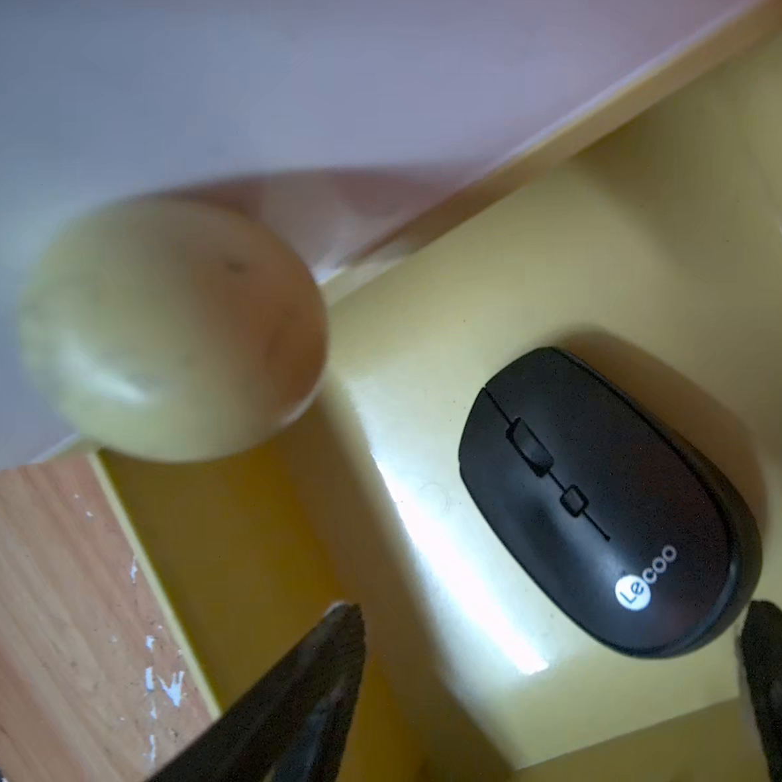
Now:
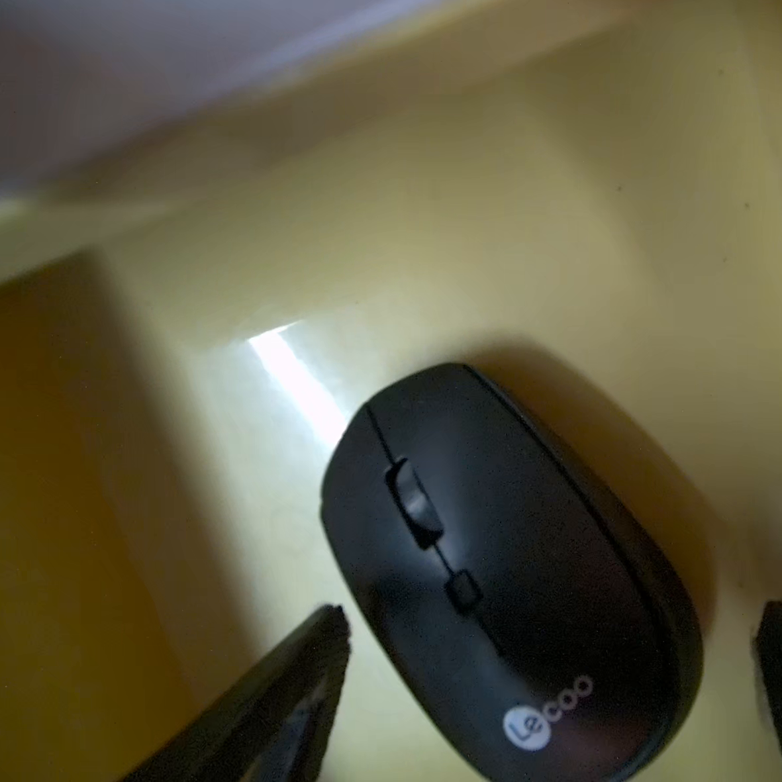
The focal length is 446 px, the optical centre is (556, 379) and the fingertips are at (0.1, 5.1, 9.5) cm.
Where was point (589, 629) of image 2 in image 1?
[667, 513]
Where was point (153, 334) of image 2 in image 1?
[324, 372]
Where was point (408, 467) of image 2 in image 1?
[522, 423]
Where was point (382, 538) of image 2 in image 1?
[508, 476]
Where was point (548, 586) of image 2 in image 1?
[634, 487]
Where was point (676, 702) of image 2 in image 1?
[741, 560]
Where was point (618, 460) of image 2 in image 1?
[673, 405]
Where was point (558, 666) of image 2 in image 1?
[649, 542]
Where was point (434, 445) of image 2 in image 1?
[538, 405]
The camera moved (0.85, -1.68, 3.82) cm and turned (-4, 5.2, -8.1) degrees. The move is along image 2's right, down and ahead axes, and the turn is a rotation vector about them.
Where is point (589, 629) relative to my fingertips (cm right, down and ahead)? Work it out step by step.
Same point in image 1: (667, 513)
Lens distortion: small
Without the rotation = (667, 513) rotated by (4, -5.2, 8.1) degrees = (606, 489)
Shift in y = 489 - 629 = -140 px
Pixels from centre = 489 - 379 = 110 px
Depth = (focal length * move down - pixels from centre * move ahead) / shift = (446 * (-1.68) - 110 * 3.82) / (-140) = (-749.28 - 420.2) / (-140) = -1169.48 / (-140) = 8.4 cm
Right of the camera ~ 0.6 cm
Down from the camera ~ 4.4 cm
Offset = (right, down, depth) - fingertips = (0.6, 4.4, 8.4) - (0.1, 5.1, 9.5) = (0.5, -0.7, -1.1) cm
Between the fingers? maybe
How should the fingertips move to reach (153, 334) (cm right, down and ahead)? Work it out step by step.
Same point in image 1: (324, 372)
Lens distortion: small
Without the rotation = (324, 372) rotated by (4, -5.2, 8.1) degrees = (274, 302)
Shift in x = 274 - 153 = 121 px
Pixels from centre = 274 - 556 = -282 px
Depth = (focal length * move right - pixels from centre * move ahead) / shift = (446 * 0.85 - (-282) * 3.82) / 121 = (379.1 - (-1077.24)) / 121 = 1456.34 / 121 = 12.0 cm
Right of the camera = (x - centre x) * depth / focal length = (153 - 556) * 12.0 / 446 = -10.8 cm
Down from the camera = (y - centre y) * depth / focal length = (334 - 379) * 12.0 / 446 = -1.2 cm
Offset = (right, down, depth) - fingertips = (-10.8, -1.2, 12.0) - (0.1, 5.1, 9.5) = (-10.9, -6.3, 2.5) cm
Between the fingers? no
